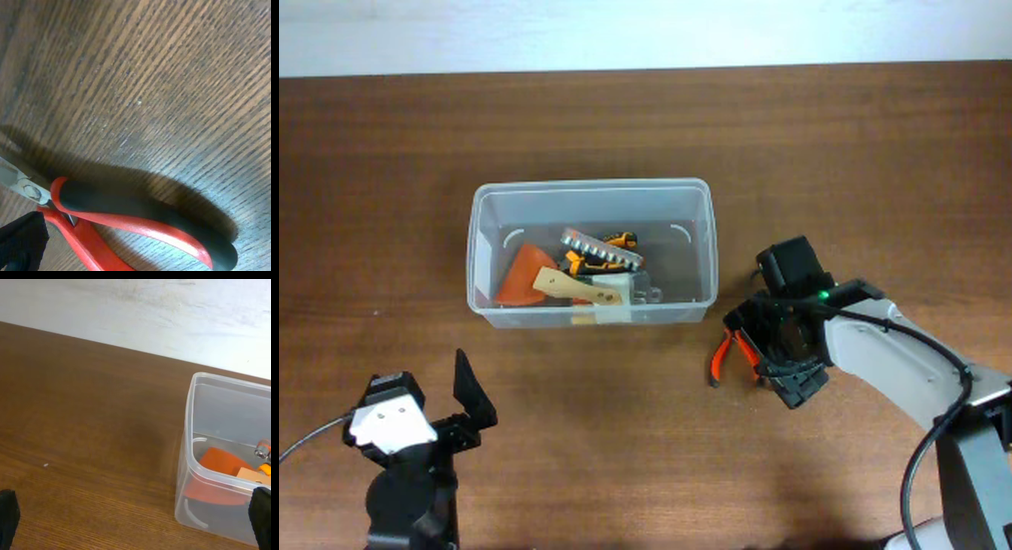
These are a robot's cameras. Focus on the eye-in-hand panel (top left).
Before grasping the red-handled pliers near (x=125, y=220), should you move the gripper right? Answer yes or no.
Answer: no
